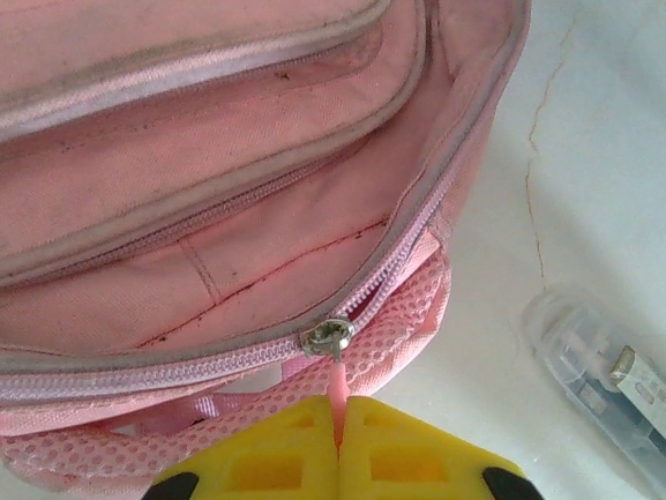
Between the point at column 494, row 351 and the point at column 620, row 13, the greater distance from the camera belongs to the point at column 620, row 13.
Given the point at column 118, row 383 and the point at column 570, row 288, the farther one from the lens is the point at column 570, row 288.
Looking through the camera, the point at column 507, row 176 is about 24.4 cm away.
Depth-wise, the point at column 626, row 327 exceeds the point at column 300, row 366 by 9.9 cm.
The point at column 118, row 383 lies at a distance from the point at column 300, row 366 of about 5.5 cm.
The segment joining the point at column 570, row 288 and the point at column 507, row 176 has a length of 6.9 cm.
